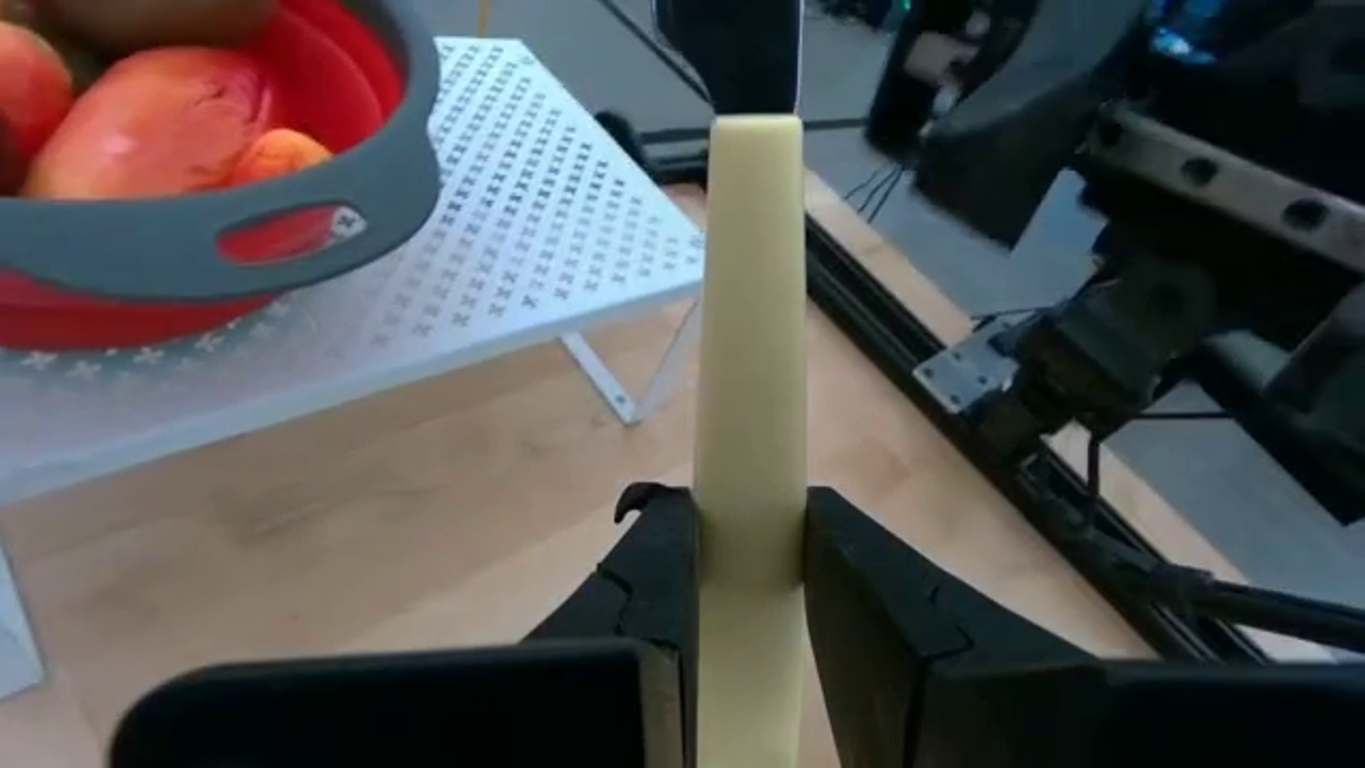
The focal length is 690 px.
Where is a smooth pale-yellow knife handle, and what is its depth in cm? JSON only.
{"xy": [751, 397], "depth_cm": 9.6}
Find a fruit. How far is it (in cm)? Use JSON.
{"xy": [154, 137], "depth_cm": 19.3}
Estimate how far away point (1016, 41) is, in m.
0.16
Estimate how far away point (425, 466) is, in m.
0.38
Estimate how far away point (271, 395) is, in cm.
21.7
